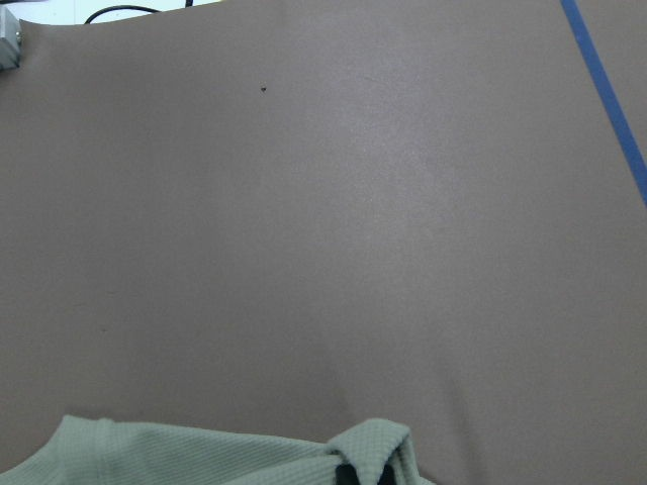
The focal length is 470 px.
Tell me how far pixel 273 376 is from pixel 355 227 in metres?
0.10

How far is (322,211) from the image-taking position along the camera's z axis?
279 millimetres

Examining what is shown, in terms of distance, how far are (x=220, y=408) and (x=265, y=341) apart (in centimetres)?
4.2

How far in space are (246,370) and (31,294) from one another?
13.3 cm

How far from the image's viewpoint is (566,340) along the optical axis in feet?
0.83

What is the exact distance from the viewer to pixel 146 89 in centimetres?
30.9

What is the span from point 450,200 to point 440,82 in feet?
0.27

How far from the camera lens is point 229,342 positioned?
0.26 meters

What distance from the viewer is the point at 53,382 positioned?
25.4cm

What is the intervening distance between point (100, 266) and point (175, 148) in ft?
0.28

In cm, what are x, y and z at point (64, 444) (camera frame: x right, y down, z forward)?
(-13.6, 10.6, 24.3)

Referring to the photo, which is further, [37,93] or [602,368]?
[37,93]

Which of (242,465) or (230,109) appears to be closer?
(242,465)

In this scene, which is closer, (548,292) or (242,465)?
(242,465)

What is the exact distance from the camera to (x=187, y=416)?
0.810 ft

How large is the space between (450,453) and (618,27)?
295 mm

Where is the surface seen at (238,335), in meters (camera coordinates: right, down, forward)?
(-0.048, 0.053, 0.259)

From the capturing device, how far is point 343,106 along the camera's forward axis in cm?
30.1

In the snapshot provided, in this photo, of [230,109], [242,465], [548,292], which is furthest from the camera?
[230,109]

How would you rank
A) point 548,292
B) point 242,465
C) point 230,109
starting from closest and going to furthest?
point 242,465 → point 548,292 → point 230,109

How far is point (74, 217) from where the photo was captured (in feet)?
0.93

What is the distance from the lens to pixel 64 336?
0.858 feet

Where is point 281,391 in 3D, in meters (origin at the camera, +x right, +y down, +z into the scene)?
(-0.023, 0.080, 0.249)
